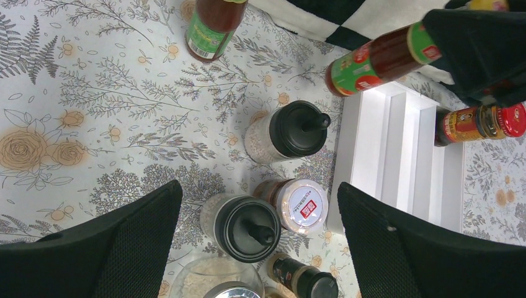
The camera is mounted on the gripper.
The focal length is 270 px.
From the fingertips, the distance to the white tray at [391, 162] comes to 39 cm.
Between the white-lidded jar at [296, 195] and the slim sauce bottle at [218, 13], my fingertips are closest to the white-lidded jar.
